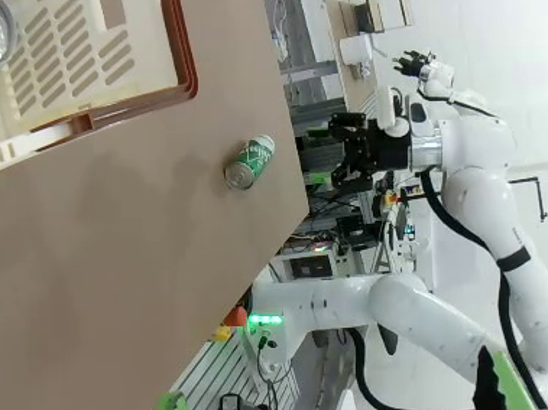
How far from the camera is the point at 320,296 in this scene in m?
1.100

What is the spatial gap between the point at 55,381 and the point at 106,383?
0.077 meters

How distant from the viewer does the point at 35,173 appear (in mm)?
478

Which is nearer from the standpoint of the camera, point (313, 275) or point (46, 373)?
point (46, 373)

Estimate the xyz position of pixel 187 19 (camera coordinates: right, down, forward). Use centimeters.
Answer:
(-14.1, -29.9, 80.2)

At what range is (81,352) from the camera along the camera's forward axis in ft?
1.641

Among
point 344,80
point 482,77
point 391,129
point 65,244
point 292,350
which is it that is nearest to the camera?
point 65,244

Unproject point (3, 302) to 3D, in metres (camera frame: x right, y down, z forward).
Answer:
(-0.241, 0.081, 0.418)

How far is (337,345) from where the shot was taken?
4.367m

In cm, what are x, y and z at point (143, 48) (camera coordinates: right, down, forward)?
(-9.8, -11.9, 37.6)

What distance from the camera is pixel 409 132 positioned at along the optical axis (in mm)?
793

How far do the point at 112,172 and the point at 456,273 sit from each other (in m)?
3.639

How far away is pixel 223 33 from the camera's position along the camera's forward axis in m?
0.922

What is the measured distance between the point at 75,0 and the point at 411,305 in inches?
31.90

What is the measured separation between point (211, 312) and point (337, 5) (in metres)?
2.347

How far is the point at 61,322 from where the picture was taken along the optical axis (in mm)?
481

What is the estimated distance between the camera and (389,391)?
417.2 centimetres

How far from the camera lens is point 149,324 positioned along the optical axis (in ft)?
2.019

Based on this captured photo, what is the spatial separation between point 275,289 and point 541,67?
3.829 meters

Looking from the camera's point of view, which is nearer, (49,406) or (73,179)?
(49,406)

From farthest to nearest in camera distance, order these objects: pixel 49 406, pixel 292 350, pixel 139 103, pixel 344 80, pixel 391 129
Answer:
pixel 344 80, pixel 292 350, pixel 391 129, pixel 49 406, pixel 139 103

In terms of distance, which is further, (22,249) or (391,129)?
(391,129)

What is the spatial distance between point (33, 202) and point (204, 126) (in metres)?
0.389
